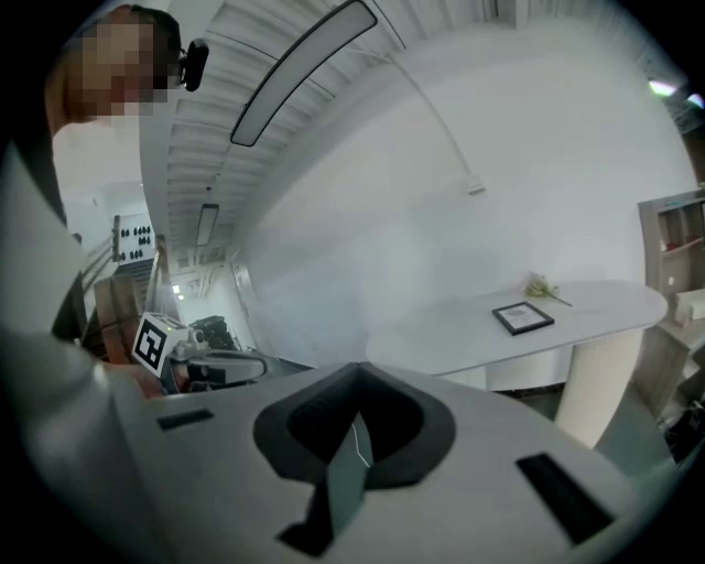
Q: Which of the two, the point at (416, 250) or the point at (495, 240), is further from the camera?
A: point at (416, 250)
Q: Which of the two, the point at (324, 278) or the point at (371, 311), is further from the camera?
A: point at (324, 278)
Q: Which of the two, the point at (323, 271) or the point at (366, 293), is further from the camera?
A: point at (323, 271)
